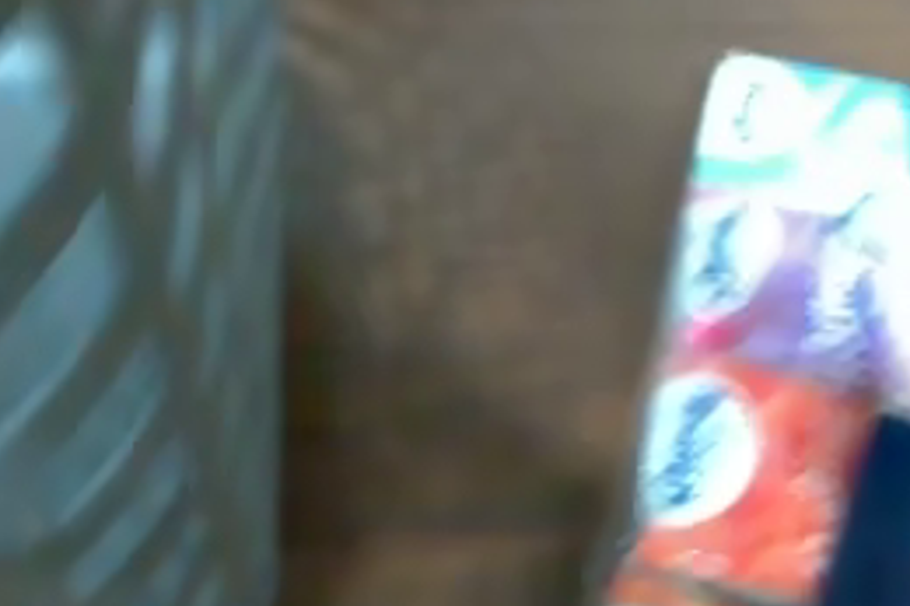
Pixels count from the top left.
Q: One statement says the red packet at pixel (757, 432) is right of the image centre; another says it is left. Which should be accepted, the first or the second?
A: the first
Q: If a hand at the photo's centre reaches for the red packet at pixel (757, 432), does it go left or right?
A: right
